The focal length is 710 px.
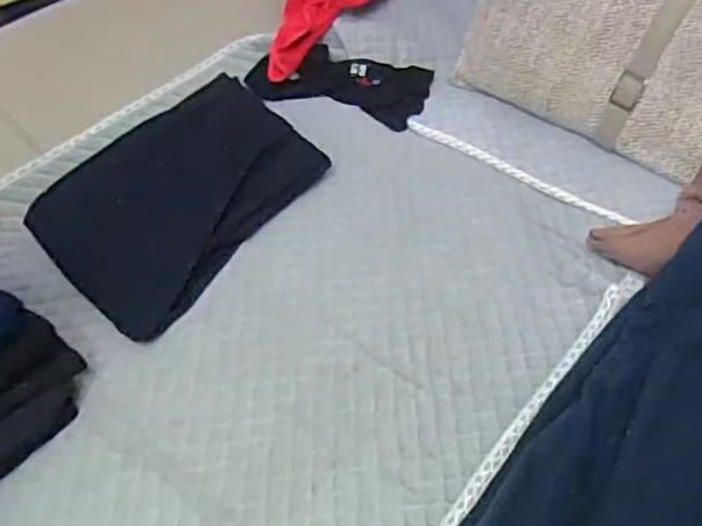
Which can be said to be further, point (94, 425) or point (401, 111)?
point (401, 111)

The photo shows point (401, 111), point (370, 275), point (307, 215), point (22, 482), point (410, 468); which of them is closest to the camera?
point (410, 468)

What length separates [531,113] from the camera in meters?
1.13

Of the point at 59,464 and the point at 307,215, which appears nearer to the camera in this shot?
the point at 59,464

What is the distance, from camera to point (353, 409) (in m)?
0.81

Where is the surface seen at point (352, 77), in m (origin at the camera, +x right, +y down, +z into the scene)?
(0.008, -0.324, 1.223)

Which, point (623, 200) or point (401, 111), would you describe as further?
point (401, 111)

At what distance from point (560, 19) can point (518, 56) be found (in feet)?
0.29

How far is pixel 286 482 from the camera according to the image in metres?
0.77

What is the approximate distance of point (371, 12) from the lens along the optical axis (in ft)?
4.34

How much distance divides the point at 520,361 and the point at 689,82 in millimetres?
477

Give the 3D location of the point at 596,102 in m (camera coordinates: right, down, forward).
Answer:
(0.375, -0.242, 1.016)

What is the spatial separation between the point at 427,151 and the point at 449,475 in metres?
0.54

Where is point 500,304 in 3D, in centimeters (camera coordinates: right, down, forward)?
(19.3, 5.1, 88.8)

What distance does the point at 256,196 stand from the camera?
3.517ft

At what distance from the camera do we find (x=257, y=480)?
78.2 centimetres

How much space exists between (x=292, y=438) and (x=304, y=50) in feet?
2.33

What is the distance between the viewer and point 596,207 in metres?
0.95

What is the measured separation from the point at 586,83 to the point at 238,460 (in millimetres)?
701

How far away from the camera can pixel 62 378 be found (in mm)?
862

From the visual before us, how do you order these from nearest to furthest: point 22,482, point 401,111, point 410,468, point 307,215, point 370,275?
point 410,468, point 22,482, point 370,275, point 307,215, point 401,111

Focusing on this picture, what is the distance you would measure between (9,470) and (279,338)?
30.5cm

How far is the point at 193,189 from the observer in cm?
106.7
